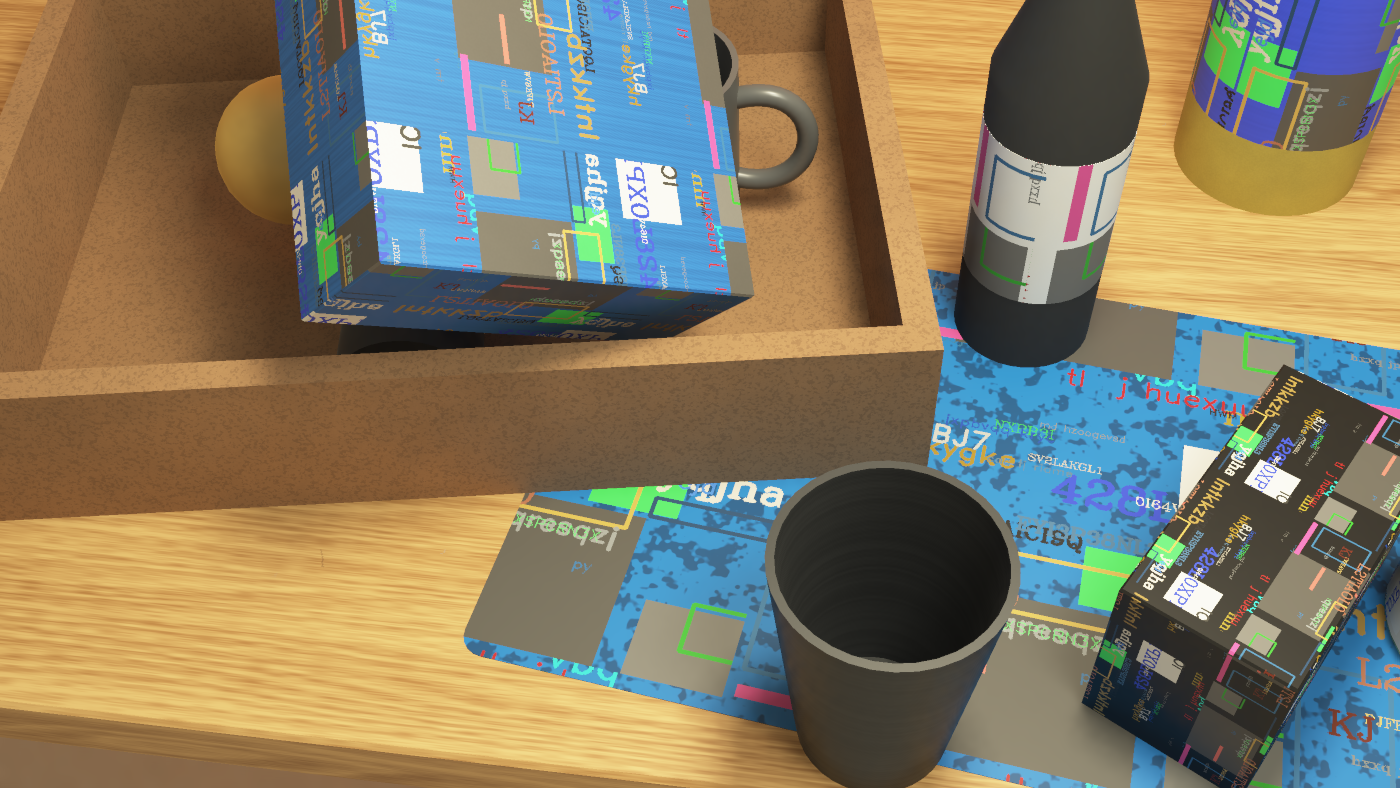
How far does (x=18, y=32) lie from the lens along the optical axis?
0.843 metres

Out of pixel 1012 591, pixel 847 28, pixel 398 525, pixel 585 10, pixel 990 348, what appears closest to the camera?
pixel 1012 591

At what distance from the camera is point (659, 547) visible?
60.0 centimetres

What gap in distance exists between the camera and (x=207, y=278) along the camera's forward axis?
2.309 feet

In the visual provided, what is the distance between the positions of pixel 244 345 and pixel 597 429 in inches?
7.44

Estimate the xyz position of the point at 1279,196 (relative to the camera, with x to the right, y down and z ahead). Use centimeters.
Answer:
(27.5, -9.4, 70.8)

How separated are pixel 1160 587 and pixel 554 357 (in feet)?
0.766

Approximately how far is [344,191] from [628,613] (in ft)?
0.641

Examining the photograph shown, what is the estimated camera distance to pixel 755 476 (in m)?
0.618

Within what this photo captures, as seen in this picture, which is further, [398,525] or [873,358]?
[398,525]

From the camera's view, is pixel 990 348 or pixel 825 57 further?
pixel 825 57

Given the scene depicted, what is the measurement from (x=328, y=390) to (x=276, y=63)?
11.86 inches

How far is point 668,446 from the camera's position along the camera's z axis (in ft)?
1.970

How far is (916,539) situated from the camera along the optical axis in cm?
51.2

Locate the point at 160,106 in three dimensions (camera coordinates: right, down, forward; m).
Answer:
(-0.285, -0.152, 0.790)

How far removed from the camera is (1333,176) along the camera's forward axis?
702 millimetres

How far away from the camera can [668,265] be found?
550 mm
